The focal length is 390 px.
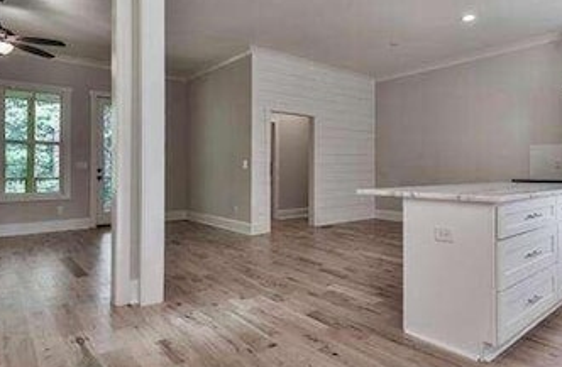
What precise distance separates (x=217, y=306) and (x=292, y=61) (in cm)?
442

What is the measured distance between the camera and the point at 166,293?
3.60 metres

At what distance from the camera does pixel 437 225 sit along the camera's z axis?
2214 millimetres

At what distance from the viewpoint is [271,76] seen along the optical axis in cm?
626

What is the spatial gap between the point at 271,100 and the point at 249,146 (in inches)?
31.6

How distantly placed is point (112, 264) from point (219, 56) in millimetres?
4191

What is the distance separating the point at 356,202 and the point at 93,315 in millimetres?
4969

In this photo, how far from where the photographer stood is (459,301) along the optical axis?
6.96 feet

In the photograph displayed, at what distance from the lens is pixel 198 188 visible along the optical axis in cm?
782

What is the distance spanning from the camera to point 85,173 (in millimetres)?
7477

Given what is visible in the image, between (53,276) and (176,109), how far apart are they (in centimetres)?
452

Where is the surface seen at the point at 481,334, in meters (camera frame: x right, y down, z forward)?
(1.10, 0.81, 2.02)

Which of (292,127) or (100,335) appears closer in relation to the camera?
(100,335)

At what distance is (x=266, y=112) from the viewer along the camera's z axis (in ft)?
20.5

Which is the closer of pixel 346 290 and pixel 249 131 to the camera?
pixel 346 290

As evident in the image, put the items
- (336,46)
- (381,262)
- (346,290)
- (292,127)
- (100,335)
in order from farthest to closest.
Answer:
(292,127)
(336,46)
(381,262)
(346,290)
(100,335)

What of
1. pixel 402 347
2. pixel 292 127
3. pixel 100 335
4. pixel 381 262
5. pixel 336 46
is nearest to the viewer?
pixel 402 347

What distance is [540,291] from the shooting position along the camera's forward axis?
230 centimetres

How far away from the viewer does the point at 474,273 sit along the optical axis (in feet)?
6.68

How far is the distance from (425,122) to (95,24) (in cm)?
505

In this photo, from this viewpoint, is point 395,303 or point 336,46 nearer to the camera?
point 395,303

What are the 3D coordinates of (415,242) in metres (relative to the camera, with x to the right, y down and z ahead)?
(0.86, 0.36, 2.37)

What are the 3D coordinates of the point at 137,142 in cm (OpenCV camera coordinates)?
(-101, -33, 330)
